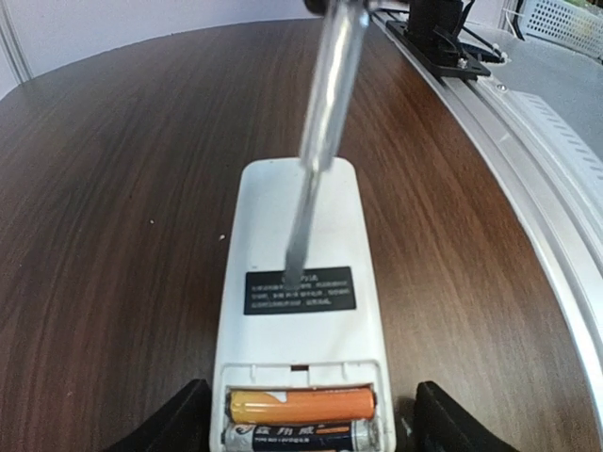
Switching sharp focus from the dark-labelled silvery battery at (300, 436) to the white remote control, should the focus distance move farther or nearer?
Answer: Farther
Comparing closeness to the camera, which of these claims is a mistake: the dark-labelled silvery battery at (300, 436) is nearer or the white remote control is nearer?
Answer: The white remote control is nearer
Suppose the image is rotated 180 degrees. Which of the white remote control or the orange battery at (301, 406) would end up nearer the top edge?
Answer: The orange battery
